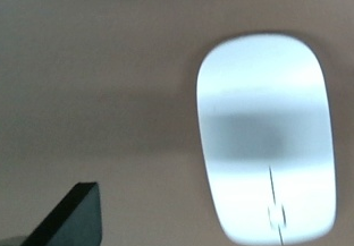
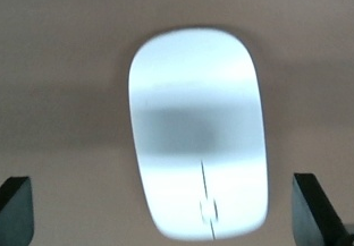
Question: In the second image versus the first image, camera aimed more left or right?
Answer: right

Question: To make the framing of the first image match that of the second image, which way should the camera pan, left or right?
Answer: right

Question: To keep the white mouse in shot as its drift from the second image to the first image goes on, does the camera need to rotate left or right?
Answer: right

